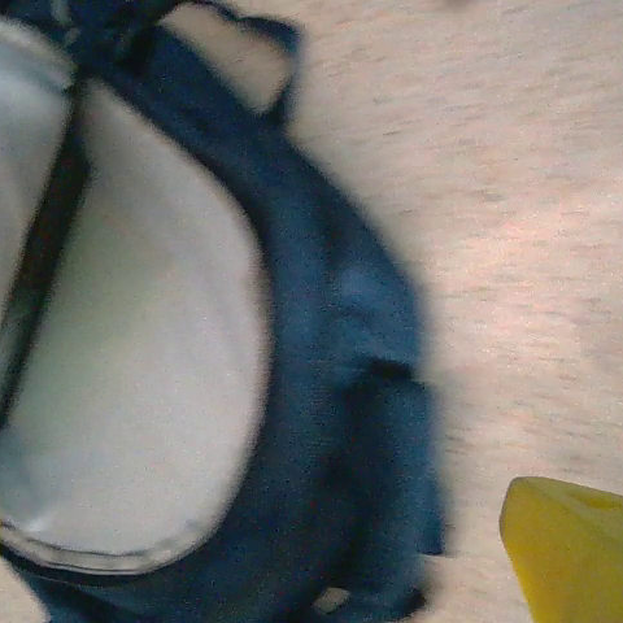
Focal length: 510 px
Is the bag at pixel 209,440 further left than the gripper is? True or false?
True.
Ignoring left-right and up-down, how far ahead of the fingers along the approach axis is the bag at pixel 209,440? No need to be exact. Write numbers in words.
Ten centimetres.
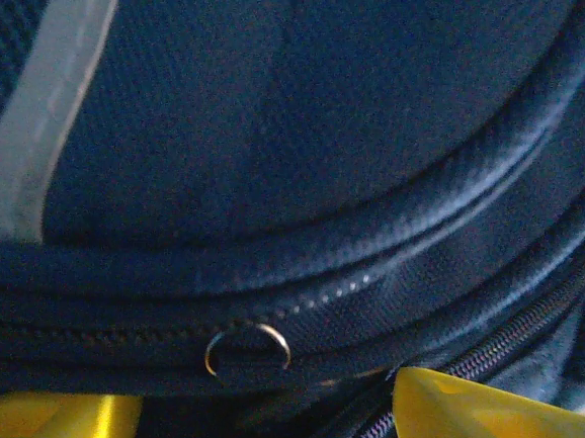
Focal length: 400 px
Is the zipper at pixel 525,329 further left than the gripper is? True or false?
False.
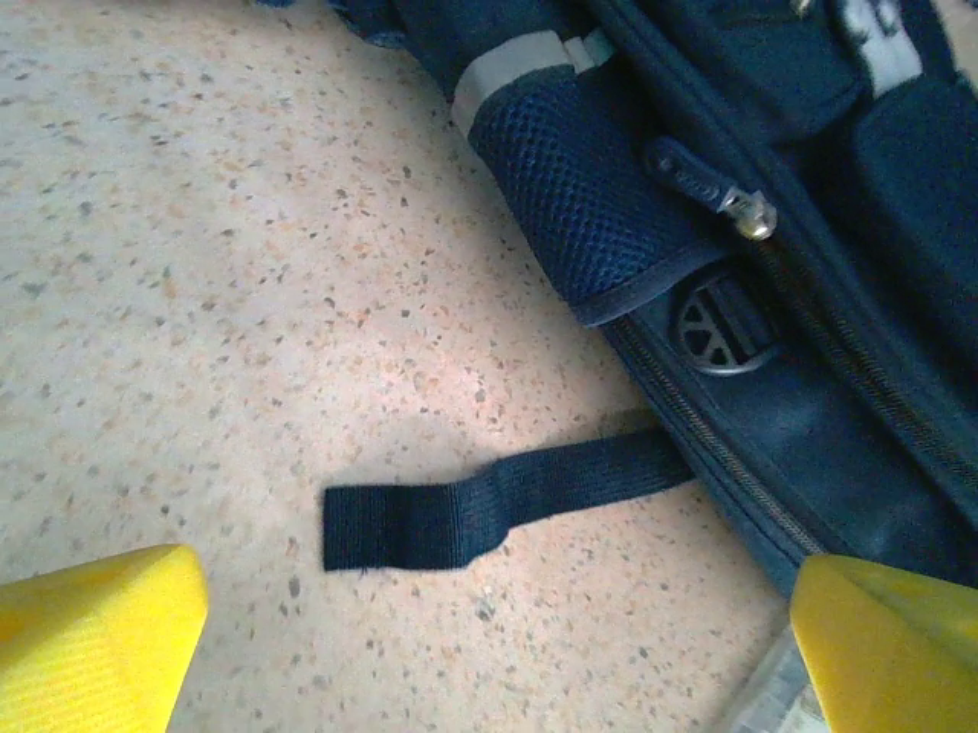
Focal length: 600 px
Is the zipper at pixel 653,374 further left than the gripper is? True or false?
False.
